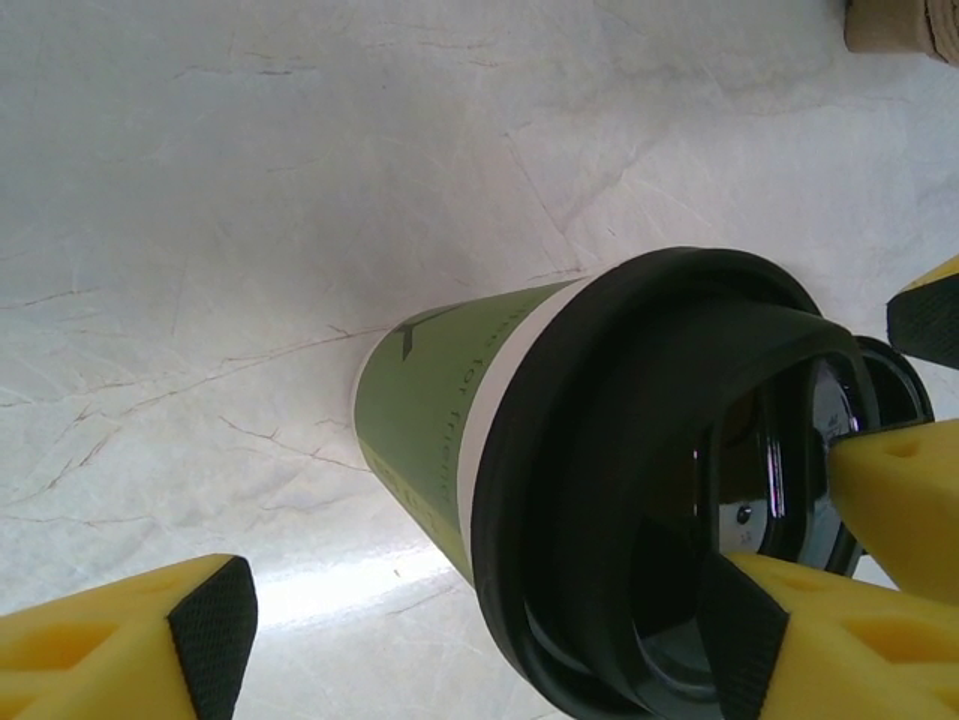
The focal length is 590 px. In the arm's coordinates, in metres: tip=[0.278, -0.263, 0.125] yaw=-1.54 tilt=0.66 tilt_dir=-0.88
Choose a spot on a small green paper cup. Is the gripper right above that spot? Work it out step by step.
Small green paper cup: pixel (433, 413)
Where the gripper would land: (476, 584)
Gap right in the image ≈ 0.008 m, ignoring height (the point only appears left of the landing spot because of the viewpoint)
Gap up in the image ≈ 0.024 m
Image right, in the arm's axes = (cos(yaw), sin(yaw)) = (cos(-1.54), sin(-1.54)) = (0.031, -1.000)
Image up, in the arm's axes = (-sin(yaw), cos(yaw)) = (1.000, 0.031)
Move = gap right * image right + gap up * image up = 0.008 * (0.031, -1.000) + 0.024 * (1.000, 0.031) = (0.024, -0.007) m
Goal = tip + move = (0.278, -0.263) + (0.024, -0.007) = (0.302, -0.270) m
Length of the move = sqrt(0.024^2 + (-0.007)^2) = 0.025 m
Lined up (within 0.02 m)? 0.025 >= 0.02, so no
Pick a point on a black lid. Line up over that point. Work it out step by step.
Black lid: pixel (631, 450)
Where the gripper would land: (476, 584)
Gap right in the image ≈ 0.013 m
Gap up in the image ≈ 0.024 m
Image right, in the arm's axes = (cos(yaw), sin(yaw)) = (cos(-1.54), sin(-1.54)) = (0.031, -1.000)
Image up, in the arm's axes = (-sin(yaw), cos(yaw)) = (1.000, 0.031)
Move = gap right * image right + gap up * image up = 0.013 * (0.031, -1.000) + 0.024 * (1.000, 0.031) = (0.024, -0.012) m
Goal = tip + move = (0.278, -0.263) + (0.024, -0.012) = (0.302, -0.275) m
Length of the move = sqrt(0.024^2 + (-0.012)^2) = 0.027 m
Lined up before the move (within 0.02 m)? 0.027 >= 0.02, so no
